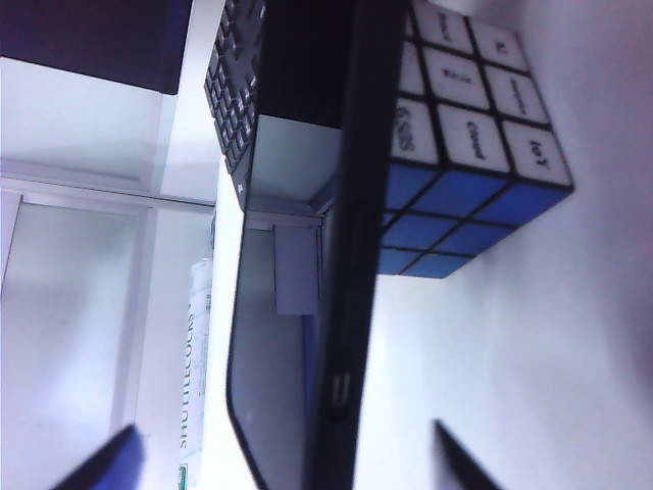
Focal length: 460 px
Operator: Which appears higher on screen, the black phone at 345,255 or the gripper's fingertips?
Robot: the black phone at 345,255
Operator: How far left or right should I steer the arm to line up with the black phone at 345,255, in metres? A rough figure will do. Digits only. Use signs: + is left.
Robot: -0.01
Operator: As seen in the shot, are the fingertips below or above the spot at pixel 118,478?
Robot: above
